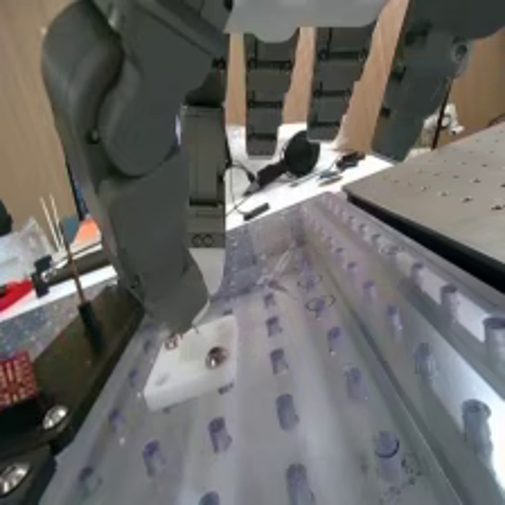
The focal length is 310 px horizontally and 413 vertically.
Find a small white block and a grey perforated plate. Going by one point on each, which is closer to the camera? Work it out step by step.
Small white block: at (188, 366), depth ≈ 13.3 cm
Grey perforated plate: at (456, 185), depth ≈ 23.3 cm
Compare the depths: 13.3 < 23.3
Answer: small white block
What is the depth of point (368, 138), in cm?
252.8
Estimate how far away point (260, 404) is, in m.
0.111
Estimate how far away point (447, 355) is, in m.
0.102
